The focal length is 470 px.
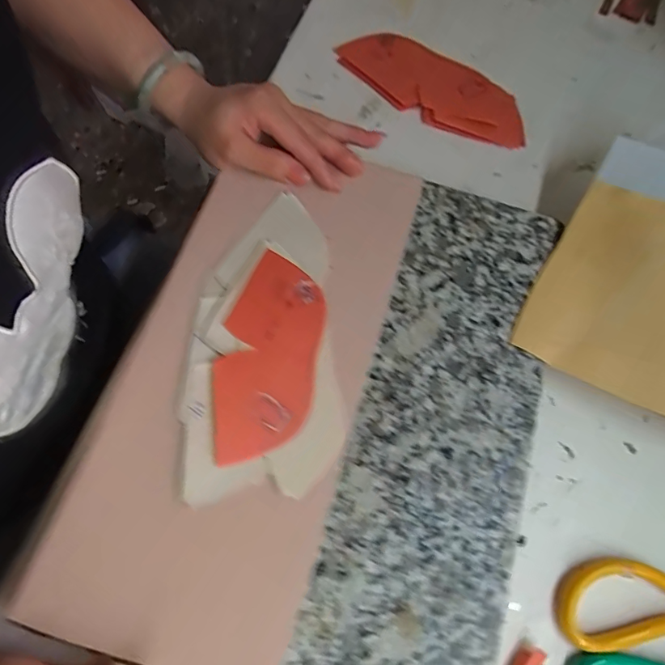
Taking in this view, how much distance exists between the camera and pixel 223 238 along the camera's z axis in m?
0.36

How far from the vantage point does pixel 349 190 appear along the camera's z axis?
0.38 metres

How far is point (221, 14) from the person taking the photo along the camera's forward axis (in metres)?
1.39

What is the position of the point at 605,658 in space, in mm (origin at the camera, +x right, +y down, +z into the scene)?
(172, 206, 296)

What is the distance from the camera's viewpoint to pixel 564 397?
1.158 ft

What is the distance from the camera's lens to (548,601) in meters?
0.31

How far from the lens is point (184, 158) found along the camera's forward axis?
1200 mm

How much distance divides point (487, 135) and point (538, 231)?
0.387ft

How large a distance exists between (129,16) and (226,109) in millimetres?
117

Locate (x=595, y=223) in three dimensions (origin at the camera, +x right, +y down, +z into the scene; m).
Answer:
(0.205, -0.085, 0.366)

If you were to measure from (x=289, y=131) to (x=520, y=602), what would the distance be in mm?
369

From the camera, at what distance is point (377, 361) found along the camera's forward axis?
1.097 feet

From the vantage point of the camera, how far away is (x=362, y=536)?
0.29 metres

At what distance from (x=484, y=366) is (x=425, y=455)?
0.08m

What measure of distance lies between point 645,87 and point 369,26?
0.43 meters

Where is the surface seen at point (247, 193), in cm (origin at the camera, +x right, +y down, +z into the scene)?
(-6.7, -10.9, 37.0)

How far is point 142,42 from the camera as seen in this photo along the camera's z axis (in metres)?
0.37

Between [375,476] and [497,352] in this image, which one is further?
[497,352]

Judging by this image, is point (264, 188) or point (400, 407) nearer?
point (400, 407)

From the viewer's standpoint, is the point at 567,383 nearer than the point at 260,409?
No

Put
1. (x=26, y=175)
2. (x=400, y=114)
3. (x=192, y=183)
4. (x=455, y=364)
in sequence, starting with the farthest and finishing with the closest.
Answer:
(x=192, y=183)
(x=400, y=114)
(x=455, y=364)
(x=26, y=175)

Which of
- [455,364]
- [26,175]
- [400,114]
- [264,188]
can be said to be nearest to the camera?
[26,175]

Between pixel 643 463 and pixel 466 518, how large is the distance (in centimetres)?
15.5
